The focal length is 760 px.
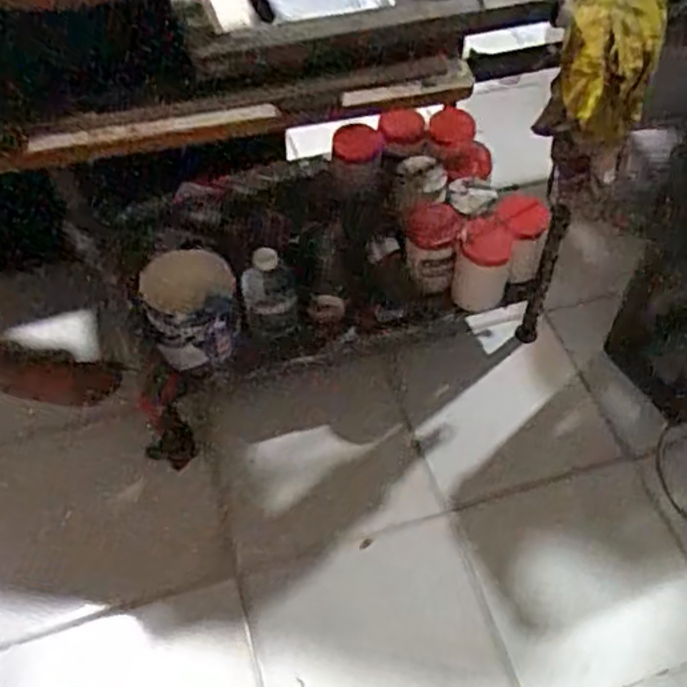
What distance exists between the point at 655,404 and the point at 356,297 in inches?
27.54

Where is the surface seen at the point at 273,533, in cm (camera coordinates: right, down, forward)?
(-13.0, 36.0, 142.4)

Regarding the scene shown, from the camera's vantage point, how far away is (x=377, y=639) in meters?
1.295

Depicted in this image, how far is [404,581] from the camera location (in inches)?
53.16

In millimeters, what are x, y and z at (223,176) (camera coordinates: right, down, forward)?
(-252, -354, 1691)

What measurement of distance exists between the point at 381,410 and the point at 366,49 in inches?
28.98

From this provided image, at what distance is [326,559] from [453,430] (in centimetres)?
37.7

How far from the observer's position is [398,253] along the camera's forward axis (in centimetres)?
152.8

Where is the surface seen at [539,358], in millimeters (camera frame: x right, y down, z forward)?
(440, 35, 1652)

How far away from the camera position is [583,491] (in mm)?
1483

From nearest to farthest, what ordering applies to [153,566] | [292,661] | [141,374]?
1. [292,661]
2. [153,566]
3. [141,374]

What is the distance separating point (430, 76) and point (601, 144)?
0.328 m

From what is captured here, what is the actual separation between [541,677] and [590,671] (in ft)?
0.295

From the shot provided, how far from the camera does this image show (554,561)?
1.393 m

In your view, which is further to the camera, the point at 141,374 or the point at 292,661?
the point at 141,374

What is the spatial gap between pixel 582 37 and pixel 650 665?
1033 mm

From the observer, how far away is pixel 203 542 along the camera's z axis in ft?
4.756

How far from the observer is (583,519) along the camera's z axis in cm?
145.2

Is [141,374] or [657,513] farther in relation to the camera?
[141,374]

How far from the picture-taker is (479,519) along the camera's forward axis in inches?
56.45

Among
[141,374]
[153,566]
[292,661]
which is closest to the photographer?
[292,661]

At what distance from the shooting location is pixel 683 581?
4.509 feet
